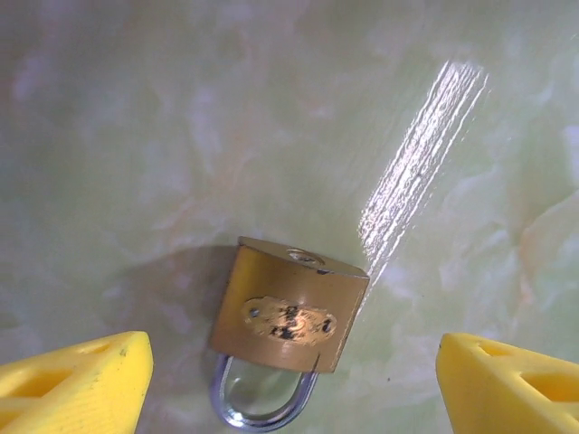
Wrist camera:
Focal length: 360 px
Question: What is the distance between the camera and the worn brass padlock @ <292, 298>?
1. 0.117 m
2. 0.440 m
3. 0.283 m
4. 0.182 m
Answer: 1

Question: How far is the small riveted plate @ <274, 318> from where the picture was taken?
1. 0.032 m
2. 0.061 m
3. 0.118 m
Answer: 3

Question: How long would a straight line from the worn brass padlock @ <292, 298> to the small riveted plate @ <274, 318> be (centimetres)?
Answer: 0.9 cm

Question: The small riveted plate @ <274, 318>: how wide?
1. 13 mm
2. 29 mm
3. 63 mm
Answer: 1

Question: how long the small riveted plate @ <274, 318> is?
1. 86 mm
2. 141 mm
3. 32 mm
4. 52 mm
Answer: 3

